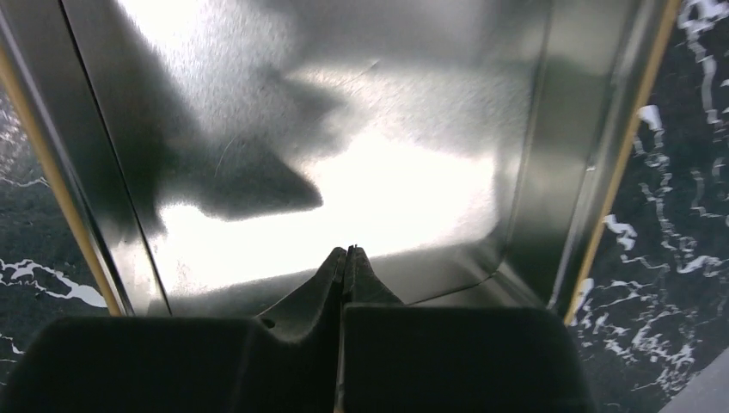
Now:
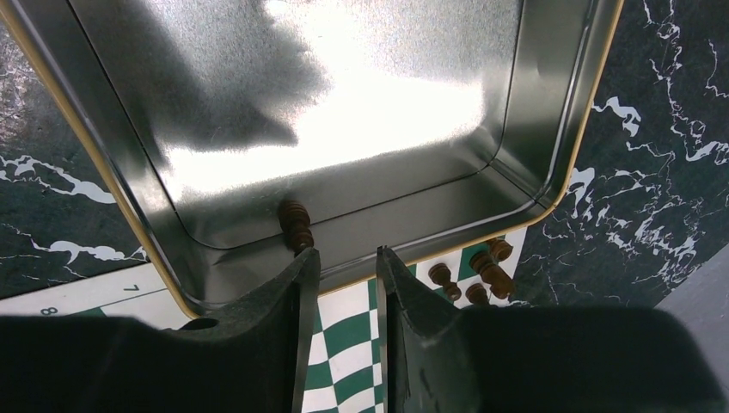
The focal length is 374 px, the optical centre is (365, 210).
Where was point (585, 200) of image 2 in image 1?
[583, 308]
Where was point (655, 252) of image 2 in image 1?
[653, 359]
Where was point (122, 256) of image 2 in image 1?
hidden
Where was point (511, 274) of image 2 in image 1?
hidden
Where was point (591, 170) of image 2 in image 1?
[590, 281]
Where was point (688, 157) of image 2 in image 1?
[680, 270]
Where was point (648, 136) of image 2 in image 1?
[642, 250]
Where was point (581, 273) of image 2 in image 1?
hidden
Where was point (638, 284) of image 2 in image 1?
[637, 391]
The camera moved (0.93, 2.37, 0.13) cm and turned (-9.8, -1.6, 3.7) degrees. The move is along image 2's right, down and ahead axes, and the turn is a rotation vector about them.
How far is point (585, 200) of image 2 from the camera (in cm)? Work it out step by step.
Match in image 1: (583, 308)
Lens distortion: small
Corrected for the turn = (583, 308) rotated by (9.8, 1.6, -3.7) degrees = (595, 229)
Disparity in y = 229 - 200 = 29 px
Pixels from centre = 229 - 210 = 19 px
Depth = (focal length × move down - pixels from centre × move ahead) / disparity = (374 × 2.37 - 19 × 0.13) / 29 = (886.38 - 2.47) / 29 = 883.91 / 29 = 30.5 cm
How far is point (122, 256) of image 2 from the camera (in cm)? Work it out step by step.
Match in image 1: hidden, so can't triangulate
Estimated depth ≈ 18.2 cm
